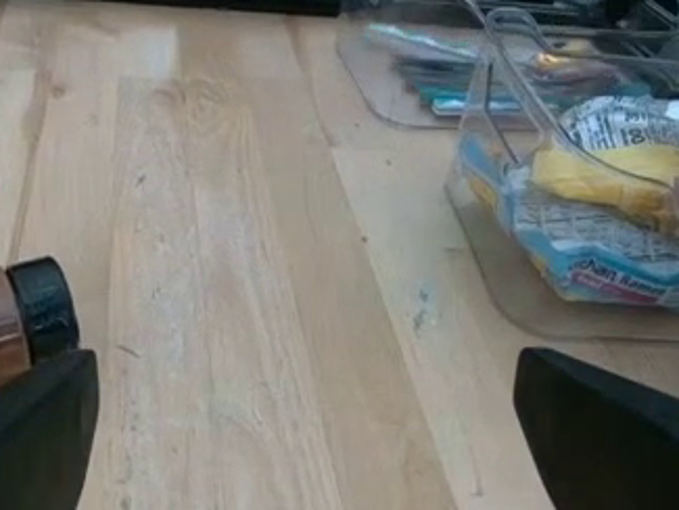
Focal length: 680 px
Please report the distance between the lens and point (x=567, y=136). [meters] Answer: 0.326 meters.
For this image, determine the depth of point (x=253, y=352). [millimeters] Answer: 312 millimeters.
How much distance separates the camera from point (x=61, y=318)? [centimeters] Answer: 26.3 centimeters.
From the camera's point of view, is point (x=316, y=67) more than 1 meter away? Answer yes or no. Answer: No.
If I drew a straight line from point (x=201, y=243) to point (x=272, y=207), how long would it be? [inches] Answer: 2.1 inches.
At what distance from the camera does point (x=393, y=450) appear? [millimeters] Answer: 291 millimeters.
